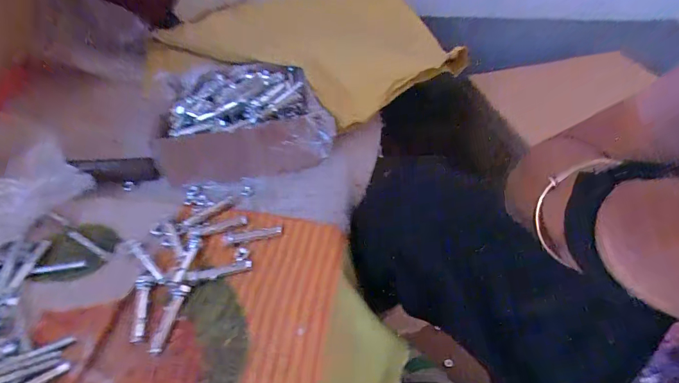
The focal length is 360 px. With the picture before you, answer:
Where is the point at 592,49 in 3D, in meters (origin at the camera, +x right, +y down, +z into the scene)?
(0.592, -0.333, 0.842)

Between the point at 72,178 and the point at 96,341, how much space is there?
0.538ft

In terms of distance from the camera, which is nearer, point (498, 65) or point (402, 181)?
point (402, 181)

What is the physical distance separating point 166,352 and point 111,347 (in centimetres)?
4.4

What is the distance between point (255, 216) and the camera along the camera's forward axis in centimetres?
37.8

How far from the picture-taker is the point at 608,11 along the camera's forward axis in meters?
0.810

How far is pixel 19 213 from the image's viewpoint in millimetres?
327

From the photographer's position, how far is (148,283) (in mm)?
320

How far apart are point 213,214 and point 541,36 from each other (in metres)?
0.828

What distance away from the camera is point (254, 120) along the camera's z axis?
0.368 metres

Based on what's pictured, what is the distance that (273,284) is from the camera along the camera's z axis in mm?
335

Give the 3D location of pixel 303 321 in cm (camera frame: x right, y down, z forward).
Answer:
(-3.2, 11.5, 31.7)

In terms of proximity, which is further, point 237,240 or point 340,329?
point 237,240

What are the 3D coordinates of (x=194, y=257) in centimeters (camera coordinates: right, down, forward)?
(-13.9, 6.3, 34.4)

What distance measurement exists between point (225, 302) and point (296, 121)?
18.9 centimetres

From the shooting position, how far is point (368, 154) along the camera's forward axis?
1.562 feet

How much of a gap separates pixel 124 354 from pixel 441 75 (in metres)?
0.544

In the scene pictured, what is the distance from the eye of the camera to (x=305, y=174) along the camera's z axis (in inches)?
16.20

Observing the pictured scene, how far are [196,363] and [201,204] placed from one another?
0.537 feet

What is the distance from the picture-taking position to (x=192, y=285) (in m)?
0.321

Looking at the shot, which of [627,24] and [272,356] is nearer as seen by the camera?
[272,356]

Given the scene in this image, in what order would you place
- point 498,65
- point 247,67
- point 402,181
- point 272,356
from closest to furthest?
point 272,356 < point 247,67 < point 402,181 < point 498,65

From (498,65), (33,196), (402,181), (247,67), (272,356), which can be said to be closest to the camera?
(272,356)
